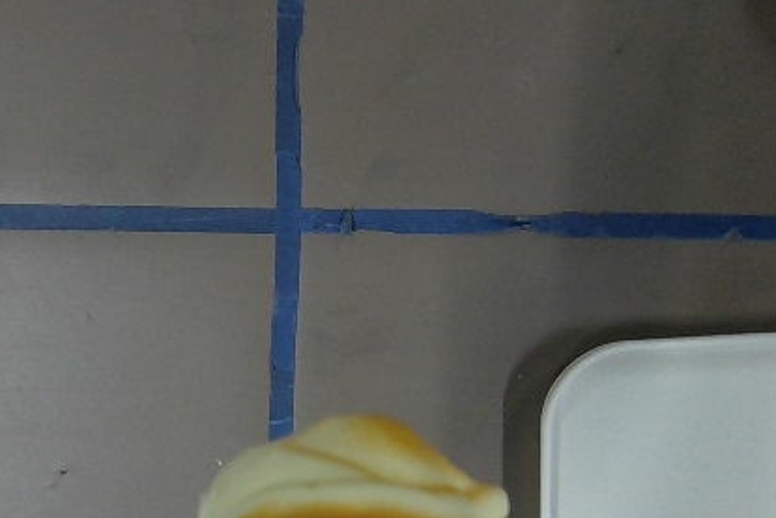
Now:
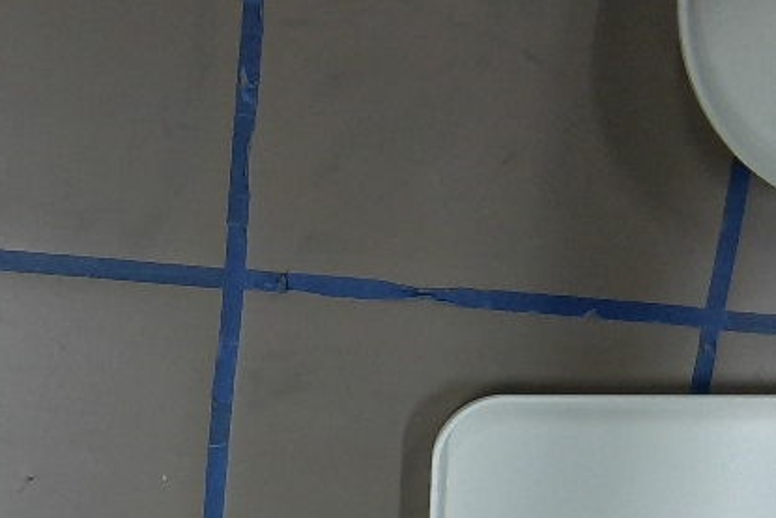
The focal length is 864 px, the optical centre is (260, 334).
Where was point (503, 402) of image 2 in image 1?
[628, 351]
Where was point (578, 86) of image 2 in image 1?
out of view
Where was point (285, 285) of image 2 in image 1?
[350, 224]
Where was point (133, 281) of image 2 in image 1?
[167, 231]
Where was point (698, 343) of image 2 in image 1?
out of view
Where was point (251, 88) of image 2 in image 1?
out of view
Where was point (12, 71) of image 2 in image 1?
out of view
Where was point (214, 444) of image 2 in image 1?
[276, 420]
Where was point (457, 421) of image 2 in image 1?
[570, 377]
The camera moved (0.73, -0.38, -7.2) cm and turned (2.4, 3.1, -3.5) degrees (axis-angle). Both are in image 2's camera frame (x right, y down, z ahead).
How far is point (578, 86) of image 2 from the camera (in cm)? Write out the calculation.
Same point in image 1: out of view, so can't triangulate
Depth by eye: about 40.6 cm
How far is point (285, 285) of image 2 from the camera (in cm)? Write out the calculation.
Same point in image 1: (350, 224)
Lens distortion: small
With the camera's turn undone = (350, 224) rotated by (-2.4, -3.1, 3.5) degrees = (308, 265)
Shift in x = 308 - 285 = 23 px
Pixels from centre = 308 - 260 = 48 px
Depth = (focal length * move right - pixels from centre * move ahead) / shift = (864 * 0.73 - 48 * (-7.2)) / 23 = (630.72 - (-345.6)) / 23 = 976.32 / 23 = 42.4 cm
